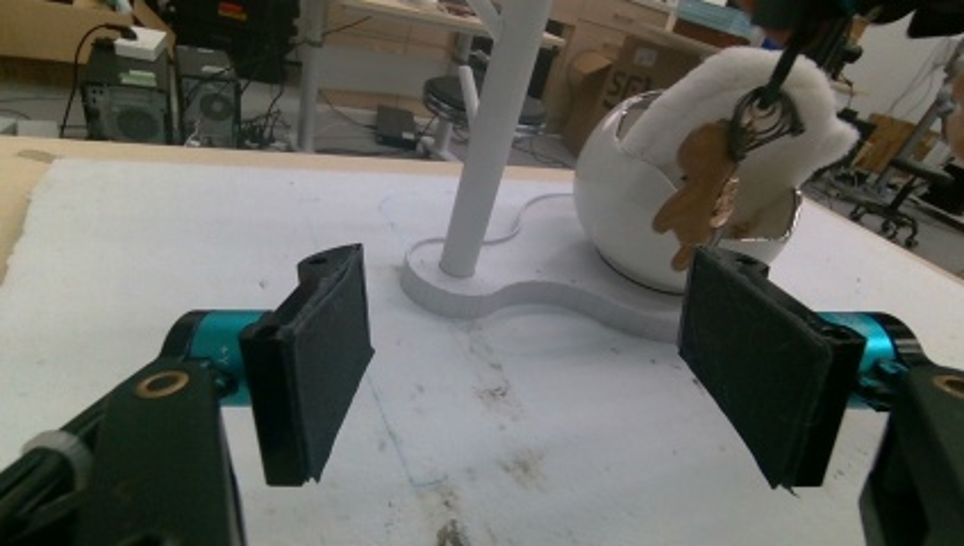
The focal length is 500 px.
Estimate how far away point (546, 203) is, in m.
0.400
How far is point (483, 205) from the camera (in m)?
0.254
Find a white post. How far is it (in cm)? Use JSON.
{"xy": [503, 103], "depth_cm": 22.7}
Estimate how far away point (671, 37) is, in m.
2.465
